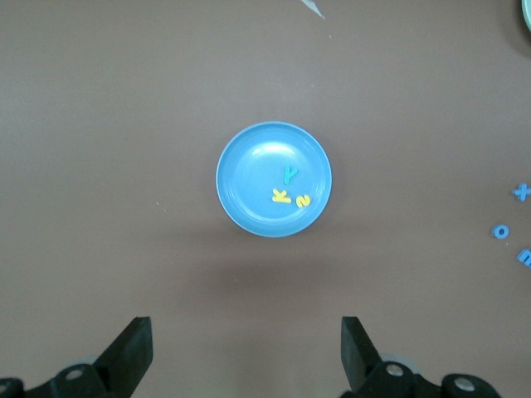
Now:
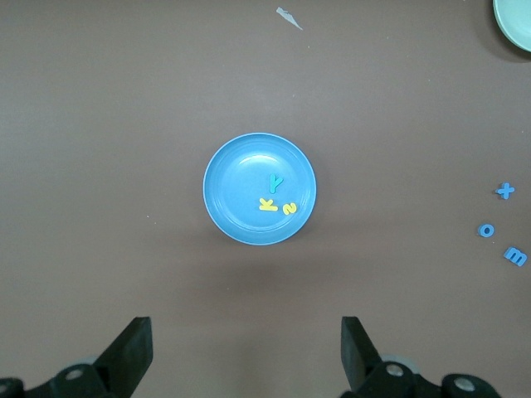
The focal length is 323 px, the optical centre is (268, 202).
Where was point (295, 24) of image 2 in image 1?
[317, 12]
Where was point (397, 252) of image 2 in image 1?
[409, 250]
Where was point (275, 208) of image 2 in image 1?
[289, 200]
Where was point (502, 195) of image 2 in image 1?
[519, 196]
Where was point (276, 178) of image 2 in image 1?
[291, 169]
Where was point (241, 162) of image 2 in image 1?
[256, 152]
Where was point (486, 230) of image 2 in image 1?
[501, 232]
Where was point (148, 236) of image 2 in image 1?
[157, 224]
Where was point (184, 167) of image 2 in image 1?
[197, 154]
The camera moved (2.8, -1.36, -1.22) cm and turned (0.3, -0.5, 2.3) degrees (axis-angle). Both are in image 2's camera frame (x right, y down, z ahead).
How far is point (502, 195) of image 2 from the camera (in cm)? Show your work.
Same point in image 1: (519, 196)
Lens distortion: small
Without the rotation = (519, 196) rotated by (-0.3, 0.5, -2.3) degrees = (523, 187)
Parallax in x = 523 − 502 = 21 px
Pixels from centre = 523 − 268 = 255 px
Depth = (focal length × move right − pixels from centre × move ahead) / parallax = (323 × 2.8 − 255 × (-1.22)) / 21 = (904.4 − (-311.1)) / 21 = 1215.5 / 21 = 57.9 cm
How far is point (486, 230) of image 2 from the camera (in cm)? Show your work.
Same point in image 1: (501, 232)
Lens distortion: small
Without the rotation = (501, 232) rotated by (-0.3, 0.5, -2.3) degrees = (506, 224)
Parallax in x = 506 − 486 = 20 px
Pixels from centre = 506 − 268 = 238 px
Depth = (focal length × move right − pixels from centre × move ahead) / parallax = (323 × 2.8 − 238 × (-1.22)) / 20 = (904.4 − (-290.36)) / 20 = 1194.76 / 20 = 59.7 cm
